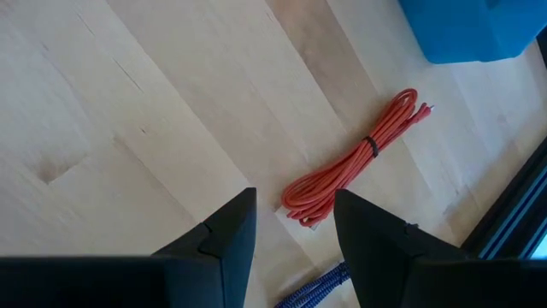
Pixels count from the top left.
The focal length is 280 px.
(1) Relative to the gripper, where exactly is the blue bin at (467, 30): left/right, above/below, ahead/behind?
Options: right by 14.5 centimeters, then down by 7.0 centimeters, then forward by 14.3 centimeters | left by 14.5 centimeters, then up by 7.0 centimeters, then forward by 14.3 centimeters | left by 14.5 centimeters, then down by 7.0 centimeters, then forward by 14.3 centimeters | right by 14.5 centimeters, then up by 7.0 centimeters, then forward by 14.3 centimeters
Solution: right by 14.5 centimeters, then up by 7.0 centimeters, then forward by 14.3 centimeters
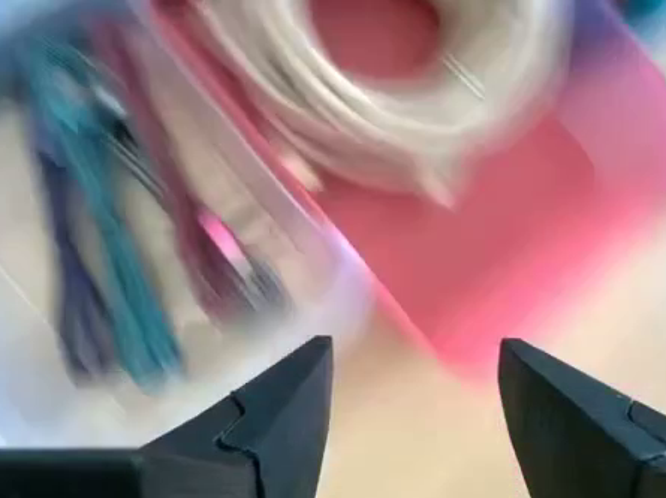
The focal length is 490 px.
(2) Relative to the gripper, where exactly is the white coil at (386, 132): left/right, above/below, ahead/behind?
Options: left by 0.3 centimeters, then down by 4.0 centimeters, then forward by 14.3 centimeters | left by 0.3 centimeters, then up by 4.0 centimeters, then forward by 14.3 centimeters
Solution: left by 0.3 centimeters, then up by 4.0 centimeters, then forward by 14.3 centimeters
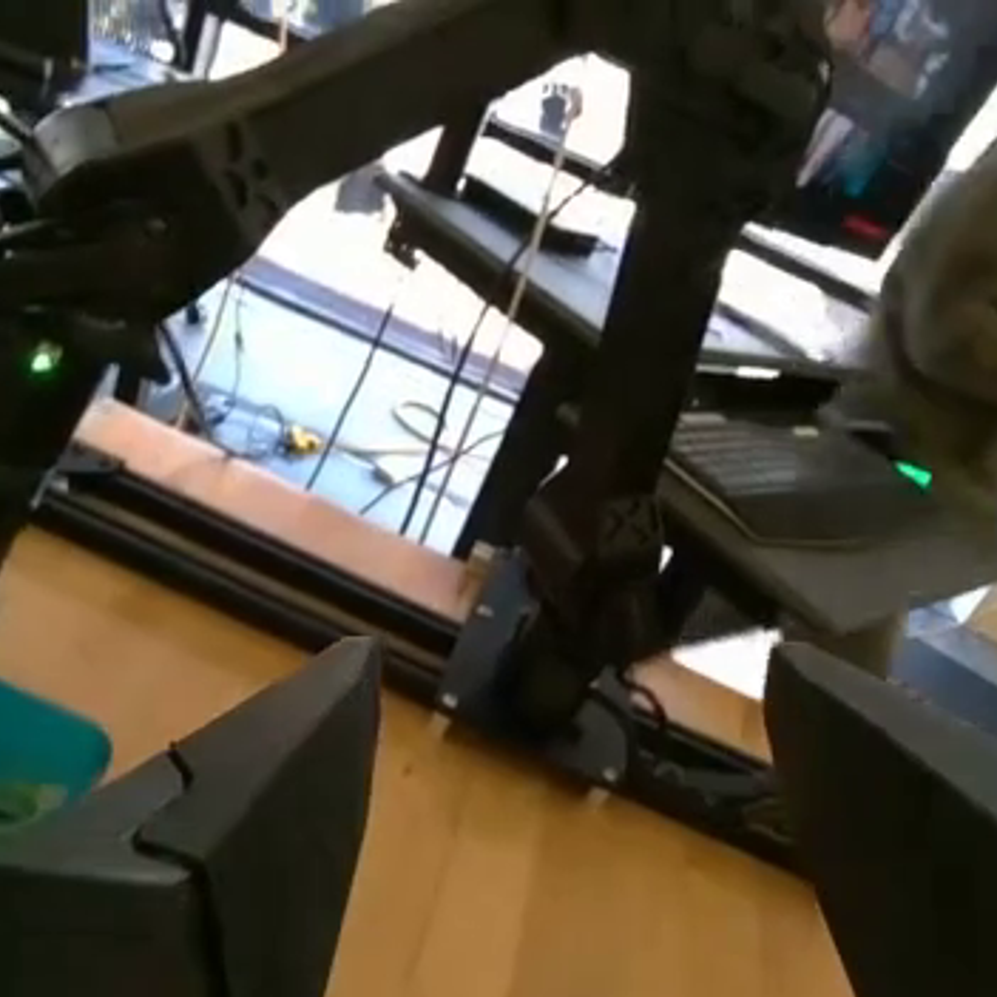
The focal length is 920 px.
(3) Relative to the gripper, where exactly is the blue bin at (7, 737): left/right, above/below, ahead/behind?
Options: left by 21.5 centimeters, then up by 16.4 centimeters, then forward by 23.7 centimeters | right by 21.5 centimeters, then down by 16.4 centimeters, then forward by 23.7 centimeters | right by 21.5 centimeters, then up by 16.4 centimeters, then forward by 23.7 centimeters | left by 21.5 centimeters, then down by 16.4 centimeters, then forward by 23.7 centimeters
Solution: left by 21.5 centimeters, then down by 16.4 centimeters, then forward by 23.7 centimeters
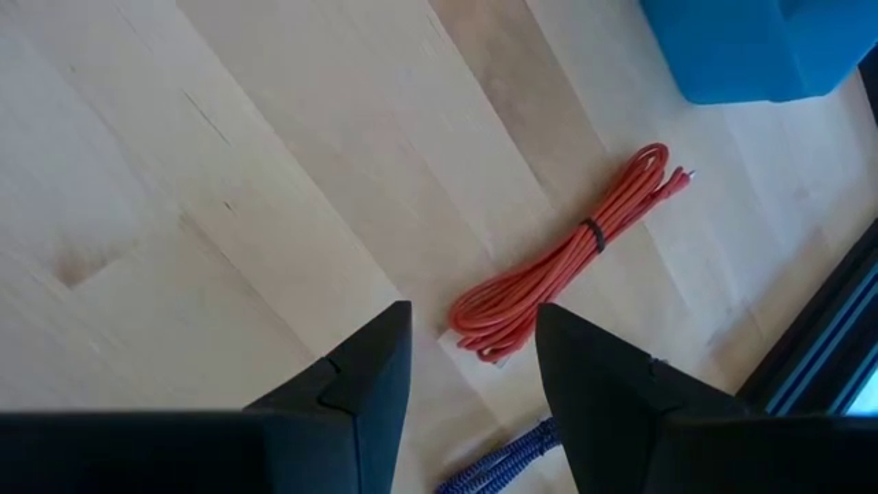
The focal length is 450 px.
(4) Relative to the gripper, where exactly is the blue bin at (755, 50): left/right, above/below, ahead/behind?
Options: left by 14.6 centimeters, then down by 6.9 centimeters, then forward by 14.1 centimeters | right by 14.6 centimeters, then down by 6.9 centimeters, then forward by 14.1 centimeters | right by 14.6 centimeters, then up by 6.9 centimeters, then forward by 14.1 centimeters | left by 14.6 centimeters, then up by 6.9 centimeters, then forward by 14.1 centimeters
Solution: right by 14.6 centimeters, then up by 6.9 centimeters, then forward by 14.1 centimeters
